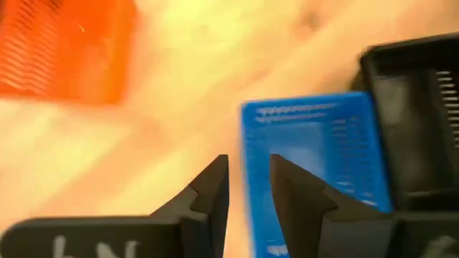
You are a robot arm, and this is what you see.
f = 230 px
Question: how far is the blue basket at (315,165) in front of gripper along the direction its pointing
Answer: ~120 mm

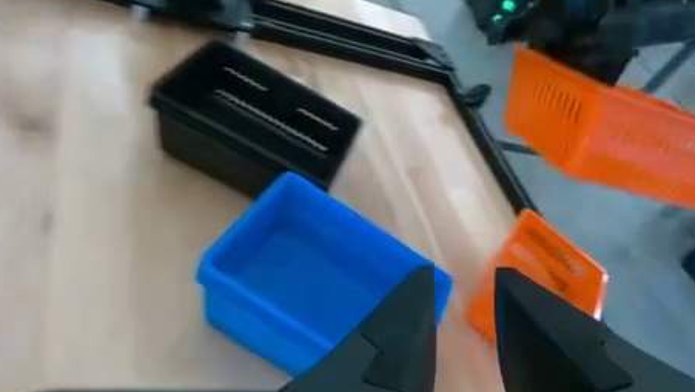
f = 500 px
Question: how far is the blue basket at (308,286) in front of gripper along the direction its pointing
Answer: ~254 mm

